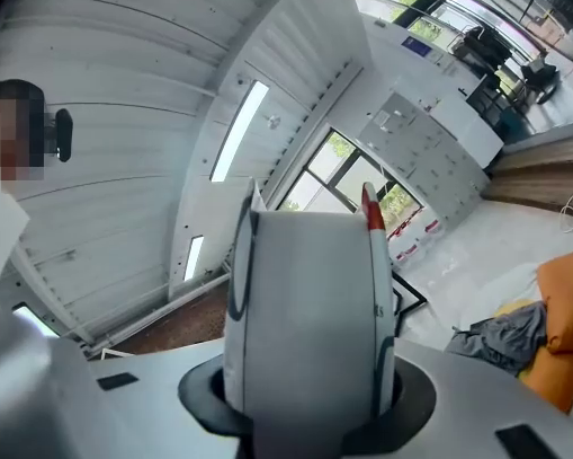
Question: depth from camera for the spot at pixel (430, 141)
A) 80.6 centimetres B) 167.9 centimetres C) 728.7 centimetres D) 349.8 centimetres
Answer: B

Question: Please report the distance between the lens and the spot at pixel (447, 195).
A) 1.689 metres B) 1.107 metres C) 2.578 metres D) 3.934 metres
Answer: A

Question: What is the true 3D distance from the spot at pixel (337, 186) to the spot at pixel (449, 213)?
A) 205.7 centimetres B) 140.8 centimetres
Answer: A

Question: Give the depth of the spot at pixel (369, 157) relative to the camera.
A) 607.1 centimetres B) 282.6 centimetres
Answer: B

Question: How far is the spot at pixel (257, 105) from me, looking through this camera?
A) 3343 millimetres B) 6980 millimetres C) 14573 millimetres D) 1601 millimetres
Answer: D

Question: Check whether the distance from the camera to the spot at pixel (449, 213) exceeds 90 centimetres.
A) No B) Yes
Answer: B

